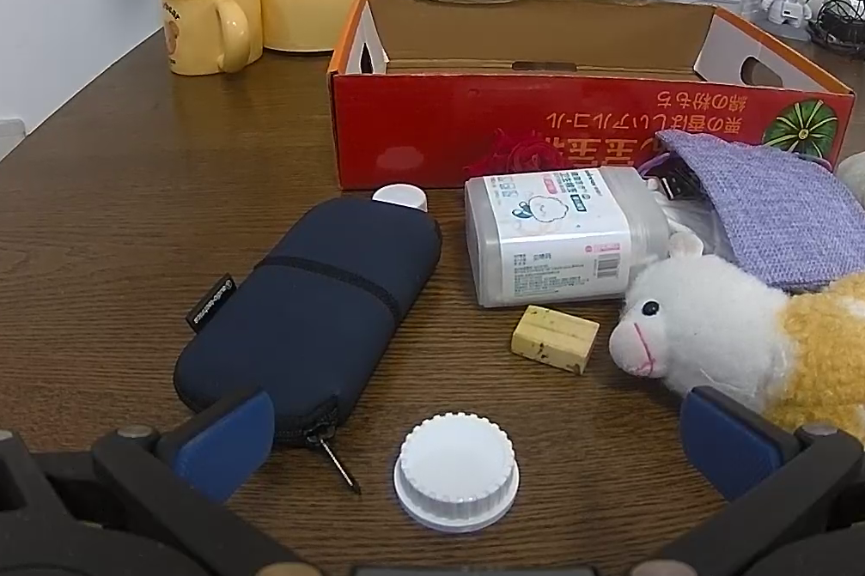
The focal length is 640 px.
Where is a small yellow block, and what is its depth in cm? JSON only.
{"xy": [551, 336], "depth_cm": 25.0}
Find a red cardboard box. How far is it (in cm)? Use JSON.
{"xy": [456, 88], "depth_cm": 33.0}
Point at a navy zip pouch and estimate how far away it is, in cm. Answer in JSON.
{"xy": [308, 325], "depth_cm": 22.6}
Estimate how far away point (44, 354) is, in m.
0.237
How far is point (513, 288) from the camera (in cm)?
26.5
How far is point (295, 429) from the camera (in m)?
0.199
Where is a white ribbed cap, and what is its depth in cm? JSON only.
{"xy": [456, 476], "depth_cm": 19.0}
